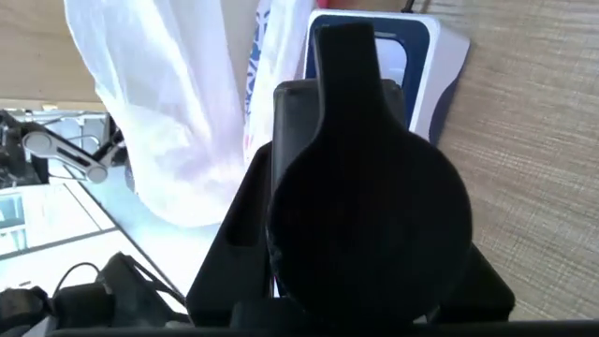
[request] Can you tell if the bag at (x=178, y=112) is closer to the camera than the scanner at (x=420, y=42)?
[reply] no
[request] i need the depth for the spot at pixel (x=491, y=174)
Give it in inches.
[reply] 8.3 in
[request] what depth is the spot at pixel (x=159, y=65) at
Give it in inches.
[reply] 10.2 in
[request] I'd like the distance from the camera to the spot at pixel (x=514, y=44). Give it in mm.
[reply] 199 mm
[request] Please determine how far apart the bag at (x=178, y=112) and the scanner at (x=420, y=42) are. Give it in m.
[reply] 0.209 m
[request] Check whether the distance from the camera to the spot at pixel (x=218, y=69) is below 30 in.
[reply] yes
